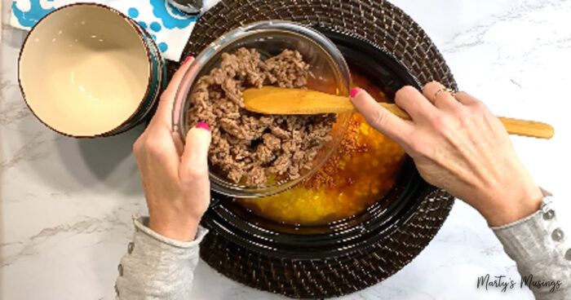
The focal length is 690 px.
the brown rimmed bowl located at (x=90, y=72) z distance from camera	74.0 centimeters
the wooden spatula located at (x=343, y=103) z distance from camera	62.3 centimeters
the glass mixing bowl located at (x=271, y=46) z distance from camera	67.4 centimeters
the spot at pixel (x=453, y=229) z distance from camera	78.7 centimeters
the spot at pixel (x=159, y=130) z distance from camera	61.8 centimeters
